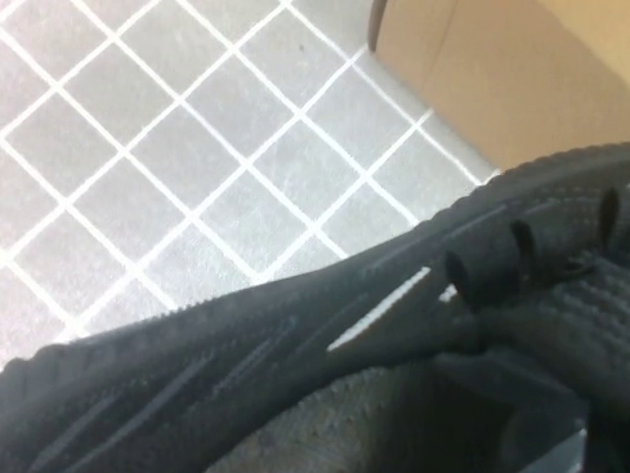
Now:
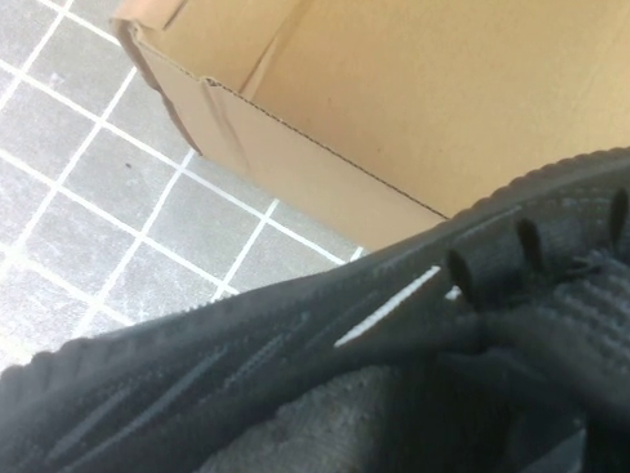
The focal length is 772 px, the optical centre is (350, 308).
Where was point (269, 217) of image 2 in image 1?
[420, 125]
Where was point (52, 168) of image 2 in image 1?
[232, 32]
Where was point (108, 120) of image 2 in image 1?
[293, 2]
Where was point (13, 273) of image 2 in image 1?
[176, 117]
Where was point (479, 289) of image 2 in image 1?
moved
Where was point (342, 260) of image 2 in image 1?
[478, 180]
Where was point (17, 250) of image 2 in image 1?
[184, 97]
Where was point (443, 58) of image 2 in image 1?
[605, 26]
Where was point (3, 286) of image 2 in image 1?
[163, 126]
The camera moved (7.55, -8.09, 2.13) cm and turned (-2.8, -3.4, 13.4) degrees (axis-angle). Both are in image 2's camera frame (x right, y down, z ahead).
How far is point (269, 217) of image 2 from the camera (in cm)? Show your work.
Same point in image 1: (420, 125)
Lens distortion: small
Without the rotation = (420, 125) rotated by (2.8, 3.4, -13.4) degrees = (418, 67)
Disparity in y = 67 − 217 = -150 px
Pixels from centre = 67 − 308 = -241 px
Depth = (focal length × move down − pixels from centre × move ahead) / disparity = (772 × (-8.09) − (-241) × 2.13) / (-150) = (-6245.48 − (-513.33)) / (-150) = -5732.15 / (-150) = 38.2 cm
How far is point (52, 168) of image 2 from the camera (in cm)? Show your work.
Same point in image 1: (232, 32)
Lens distortion: small
Without the rotation = (232, 32) rotated by (2.8, 3.4, -13.4) degrees = (211, 22)
Disparity in x = 211 − 52 = 159 px
Pixels from centre = 211 − 350 = -139 px
Depth = (focal length × move right − pixels from centre × move ahead) / disparity = (772 × 7.55 − (-139) × 2.13) / 159 = (5828.6 − (-296.07)) / 159 = 6124.67 / 159 = 38.5 cm
